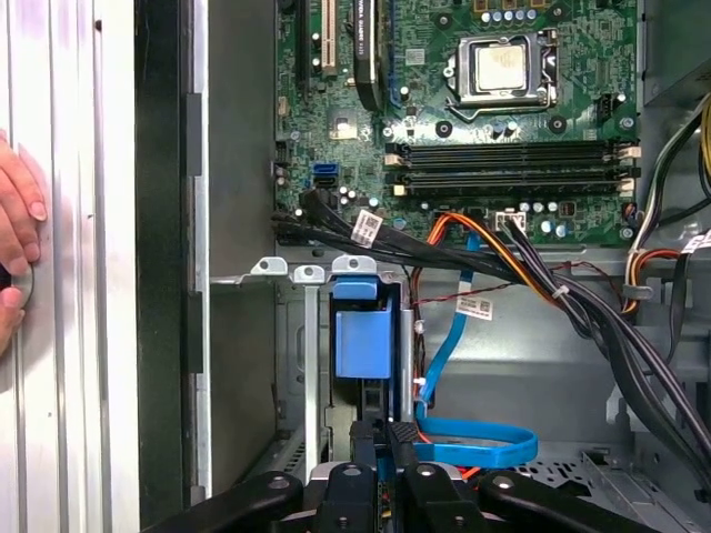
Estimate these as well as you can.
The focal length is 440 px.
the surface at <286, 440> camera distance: 311 millimeters
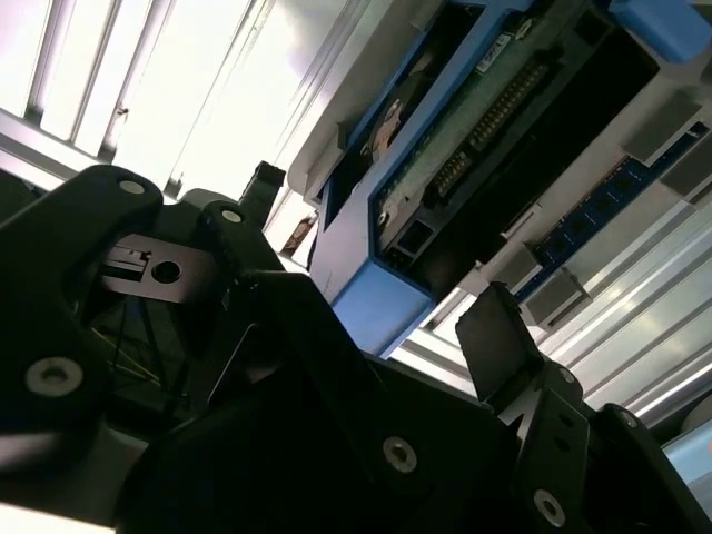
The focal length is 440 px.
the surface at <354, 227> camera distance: 134 millimeters
